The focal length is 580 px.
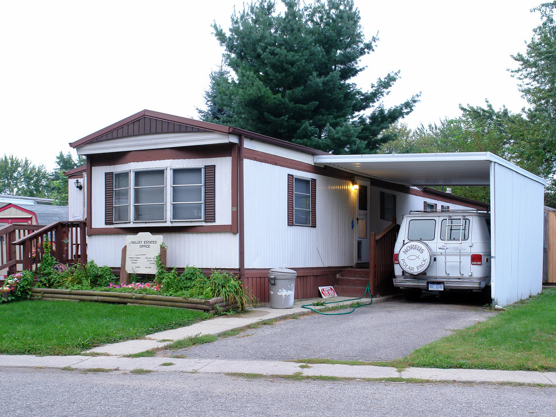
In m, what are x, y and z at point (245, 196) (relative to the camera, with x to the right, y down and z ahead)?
(-0.69, -0.26, 12.32)

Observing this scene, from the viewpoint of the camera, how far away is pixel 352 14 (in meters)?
26.1

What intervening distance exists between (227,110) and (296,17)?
5055 millimetres

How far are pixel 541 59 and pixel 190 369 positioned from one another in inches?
1046

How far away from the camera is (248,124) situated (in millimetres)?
24714

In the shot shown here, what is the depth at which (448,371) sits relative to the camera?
22.2 ft

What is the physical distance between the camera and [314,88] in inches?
929

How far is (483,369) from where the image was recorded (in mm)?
6831

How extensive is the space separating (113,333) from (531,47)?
109ft

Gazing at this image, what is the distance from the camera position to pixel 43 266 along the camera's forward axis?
44.9 ft

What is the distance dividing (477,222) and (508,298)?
1902 mm

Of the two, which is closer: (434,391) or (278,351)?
(434,391)

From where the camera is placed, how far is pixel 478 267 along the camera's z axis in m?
13.0

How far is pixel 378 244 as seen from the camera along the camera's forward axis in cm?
1511

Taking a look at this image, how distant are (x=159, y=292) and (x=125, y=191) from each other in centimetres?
293

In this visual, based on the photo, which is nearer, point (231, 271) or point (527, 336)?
point (527, 336)

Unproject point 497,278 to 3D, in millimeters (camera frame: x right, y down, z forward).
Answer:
(4800, 1524, 12547)

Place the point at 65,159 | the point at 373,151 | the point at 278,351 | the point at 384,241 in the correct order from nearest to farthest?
the point at 278,351, the point at 384,241, the point at 373,151, the point at 65,159

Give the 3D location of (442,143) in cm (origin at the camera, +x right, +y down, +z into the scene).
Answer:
(1322, -520, 4638)

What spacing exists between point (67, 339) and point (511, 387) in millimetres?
6020

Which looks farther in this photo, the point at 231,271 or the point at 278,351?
the point at 231,271

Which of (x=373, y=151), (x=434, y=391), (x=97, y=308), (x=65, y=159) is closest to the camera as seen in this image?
(x=434, y=391)

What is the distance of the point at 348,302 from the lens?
13764mm
